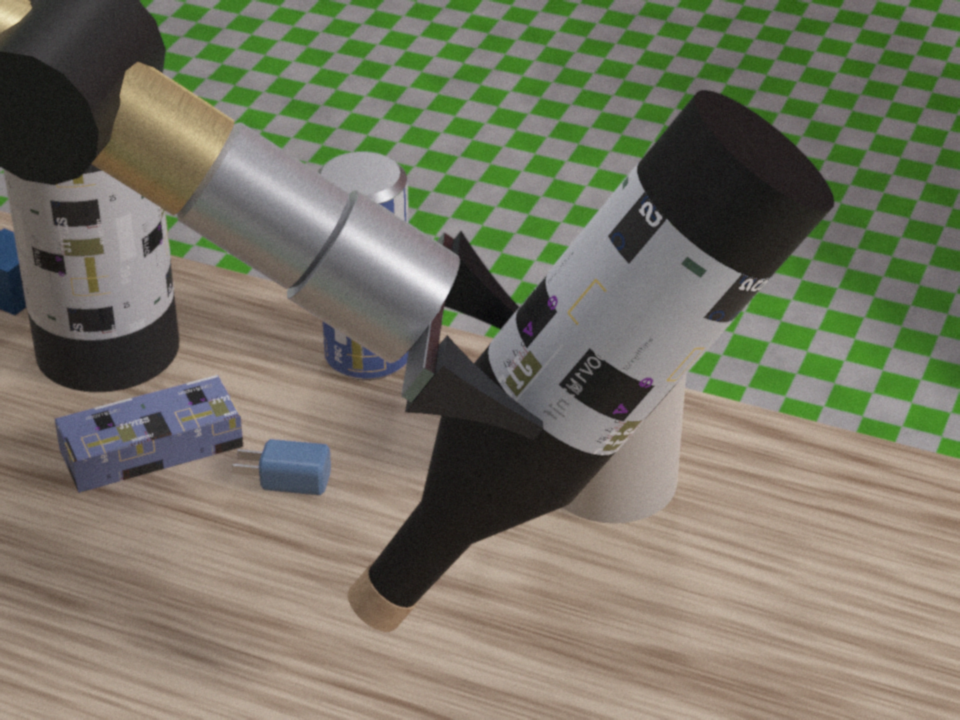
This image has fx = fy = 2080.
1. Give me the depth of the bottle near x=608, y=335.
A) 130.6cm
B) 89.2cm
C) 61.0cm
B)
2. Distance of the bottle near x=608, y=335 relative to the plug near x=289, y=466?
A) 32.0cm
B) 20.5cm
A)
3. What's the range from the camera to the box near x=149, y=433?
A) 217.8cm
B) 403.0cm
C) 117.7cm
C)
4. How far does the plug near x=289, y=466 lie from the point of view of this shot?
A) 11.2cm
B) 53.2cm
C) 116.0cm
D) 24.4cm
C)
5. Need depth of the spot at pixel x=627, y=45 from the camera.
A) 198.0cm
B) 320.1cm
B)
